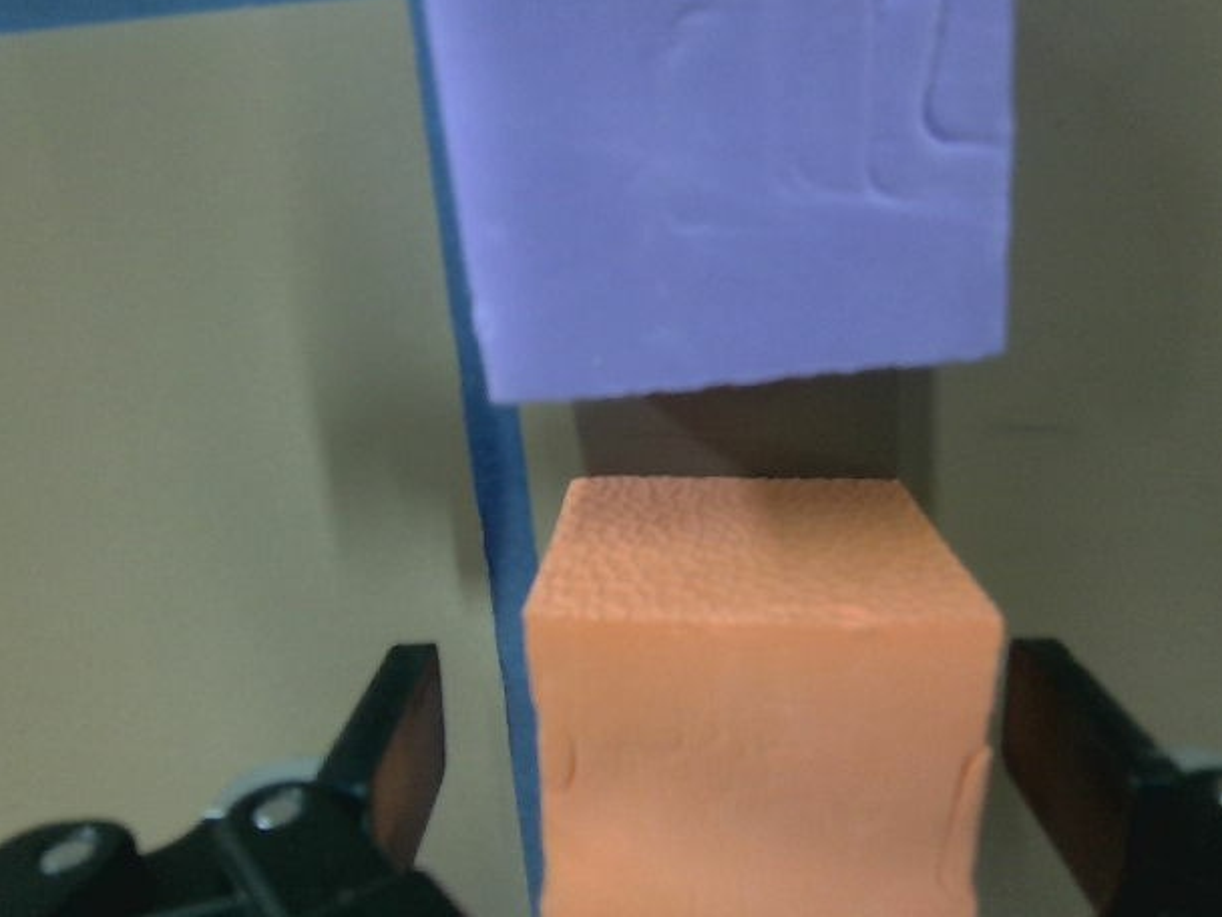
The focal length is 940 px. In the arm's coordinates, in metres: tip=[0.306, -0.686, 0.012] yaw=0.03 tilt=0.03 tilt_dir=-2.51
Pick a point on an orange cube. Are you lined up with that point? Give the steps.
Orange cube: pixel (760, 698)
Spot straight below the gripper: (723, 659)
Gap right in the picture ≈ 0.004 m
Gap up in the picture ≈ 0.013 m, ignoring height (the point only appears below the landing spot because of the viewpoint)
Picture right, in the arm's axes = (cos(yaw), sin(yaw)) = (cos(0.03), sin(0.03)) = (1.000, 0.030)
Picture up, in the arm's axes = (-sin(yaw), cos(yaw)) = (-0.030, 1.000)
Move = gap right × picture right + gap up × picture up = 0.004 × (1.000, 0.030) + 0.013 × (-0.030, 1.000) = (0.004, 0.013) m
New position = tip + move = (0.306, -0.686) + (0.004, 0.013) = (0.310, -0.673) m
Length of the move = √(0.004² + 0.013²) = 0.014 m
Lined up (within 0.02 m)? 0.014 < 0.02, so yes
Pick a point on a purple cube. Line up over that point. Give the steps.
Purple cube: pixel (720, 175)
Spot straight below the gripper: (723, 659)
Gap right in the picture ≈ -0.001 m
Gap up in the picture ≈ 0.077 m
Picture right, in the arm's axes = (cos(yaw), sin(yaw)) = (cos(0.03), sin(0.03)) = (1.000, 0.030)
Picture up, in the arm's axes = (-sin(yaw), cos(yaw)) = (-0.030, 1.000)
Move = gap right × picture right + gap up × picture up = -0.001 × (1.000, 0.030) + 0.077 × (-0.030, 1.000) = (-0.003, 0.077) m
New position = tip + move = (0.306, -0.686) + (-0.003, 0.077) = (0.303, -0.609) m
Length of the move = √((-0.003)² + 0.077²) = 0.077 m
Lined up to begin with (within 0.02 m)? 0.077 ≥ 0.02, so no
